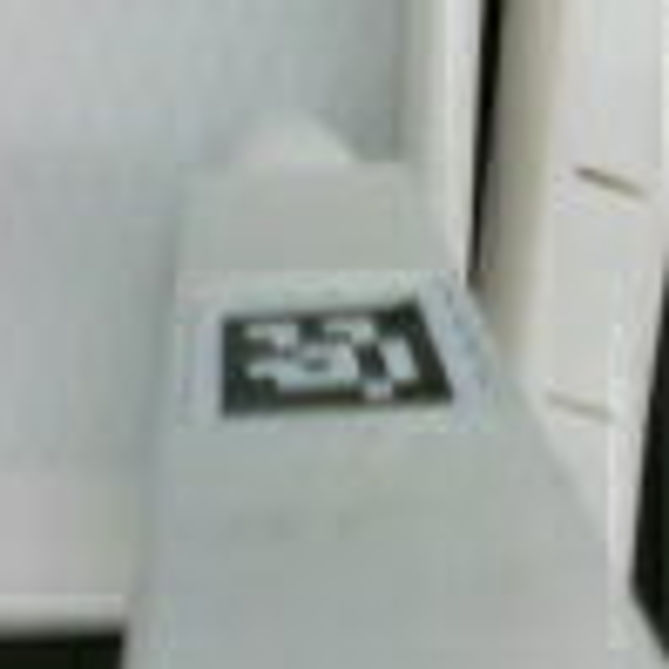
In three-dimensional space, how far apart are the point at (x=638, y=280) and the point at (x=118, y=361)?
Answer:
0.086 m
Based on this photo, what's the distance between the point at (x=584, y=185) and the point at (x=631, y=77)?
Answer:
0.011 m
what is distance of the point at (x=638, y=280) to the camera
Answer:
0.166 m
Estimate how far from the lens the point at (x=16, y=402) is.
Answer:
0.182 m
